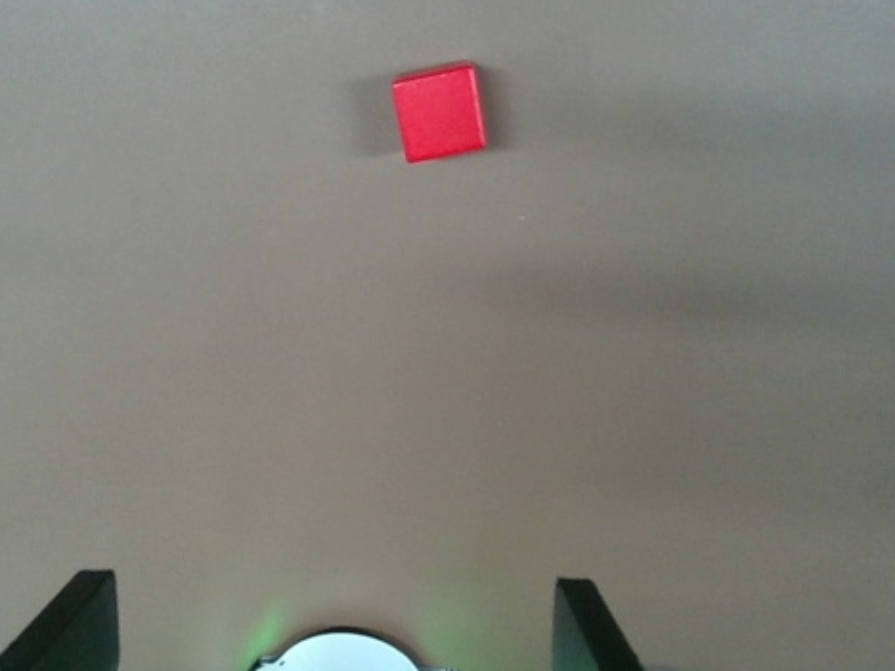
Query: Give me the width of the red block at (438, 104), please.
A) 8.6 cm B) 4.9 cm C) 2.8 cm
Result: B
Query: How far is the red block at (438, 104) from me, looking through this camera?
A) 44.1 cm B) 20.2 cm C) 29.8 cm
Result: A
